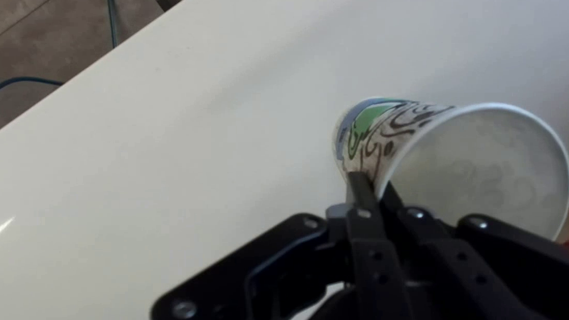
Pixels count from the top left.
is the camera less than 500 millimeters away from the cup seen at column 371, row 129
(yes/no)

yes

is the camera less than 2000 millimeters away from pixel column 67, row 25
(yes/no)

yes

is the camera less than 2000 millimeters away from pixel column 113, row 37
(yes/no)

yes

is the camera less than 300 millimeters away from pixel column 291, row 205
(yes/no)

no

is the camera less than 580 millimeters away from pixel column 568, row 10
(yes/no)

yes

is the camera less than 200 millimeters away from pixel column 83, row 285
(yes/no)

no

